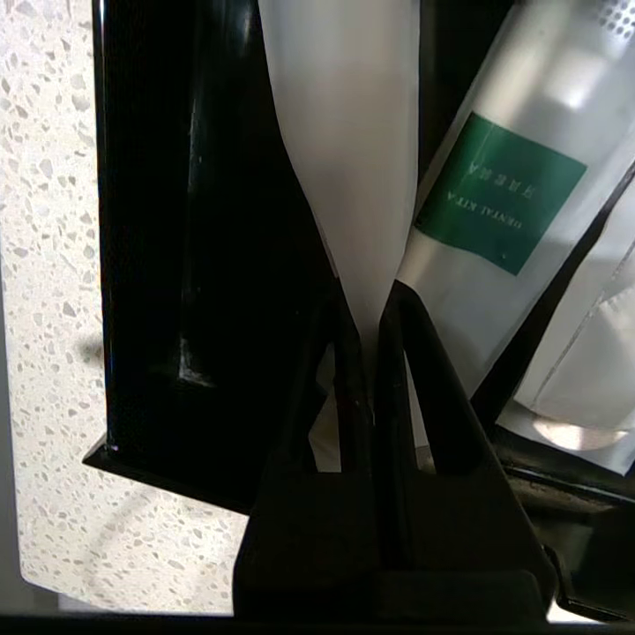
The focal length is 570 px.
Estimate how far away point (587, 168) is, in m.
0.12
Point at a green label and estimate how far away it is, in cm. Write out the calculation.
Pixel: (505, 183)
Edge pixels: (472, 251), (528, 139)
Span in the image = sqrt((528 - 472)^2 + (251 - 139)^2) = 125 px
True span: about 2.7 cm
Depth = focal length * true span / span in the image = 570 * 2.7 / 125 = 12.3 cm
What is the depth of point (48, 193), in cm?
18.3
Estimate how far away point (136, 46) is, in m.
0.12
